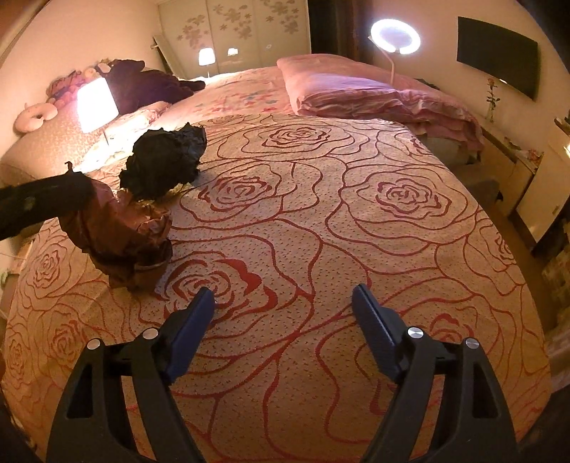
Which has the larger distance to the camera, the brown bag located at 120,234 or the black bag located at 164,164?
black bag
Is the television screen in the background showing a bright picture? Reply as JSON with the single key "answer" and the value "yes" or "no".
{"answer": "no"}
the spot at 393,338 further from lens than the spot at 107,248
no
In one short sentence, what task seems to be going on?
Crumpled bags or wrappers on a patterned surface seem to be getting picked up or moved.
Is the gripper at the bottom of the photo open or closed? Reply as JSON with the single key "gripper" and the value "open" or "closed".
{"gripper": "open"}
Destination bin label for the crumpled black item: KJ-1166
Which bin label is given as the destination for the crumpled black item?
Bin label KJ-1166
